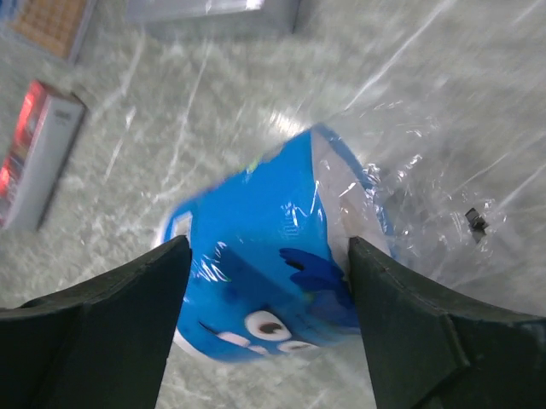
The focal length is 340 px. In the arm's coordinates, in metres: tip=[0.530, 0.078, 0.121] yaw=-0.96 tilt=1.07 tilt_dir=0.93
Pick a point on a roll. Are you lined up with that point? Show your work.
Roll: at (264, 290)
Spot straight below the gripper: (267, 244)
Error right in the picture: about 0.002 m
Error up in the picture: about -0.020 m
Picture right, in the arm's axes = (cos(yaw), sin(yaw)) = (cos(-0.96), sin(-0.96)) = (0.574, -0.819)
Picture up, in the arm's axes = (-sin(yaw), cos(yaw)) = (0.819, 0.574)
Move = error right * picture right + error up * picture up = 0.002 * (0.574, -0.819) + (-0.020) * (0.819, 0.574) = (-0.015, -0.013) m
Target = tip + move = (0.530, 0.078) + (-0.015, -0.013) = (0.515, 0.065) m
Distance to move = sqrt((-0.015)^2 + (-0.013)^2) = 0.01985 m
Lined up (within 0.02 m)? 0.01985 < 0.02, so yes
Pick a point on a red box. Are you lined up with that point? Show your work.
Red box: at (38, 153)
Spot straight below the gripper: (267, 244)
Error right in the picture: about -0.380 m
Error up in the picture: about 0.105 m
Picture right, in the arm's axes = (cos(yaw), sin(yaw)) = (cos(-0.96), sin(-0.96)) = (0.574, -0.819)
Picture up, in the arm's axes = (-sin(yaw), cos(yaw)) = (0.819, 0.574)
Move = error right * picture right + error up * picture up = -0.380 * (0.574, -0.819) + 0.105 * (0.819, 0.574) = (-0.132, 0.371) m
Target = tip + move = (0.530, 0.078) + (-0.132, 0.371) = (0.398, 0.449) m
Distance to move = sqrt((-0.132)^2 + 0.371^2) = 0.394 m
Lined up (within 0.02 m)? 0.394 >= 0.02, so no
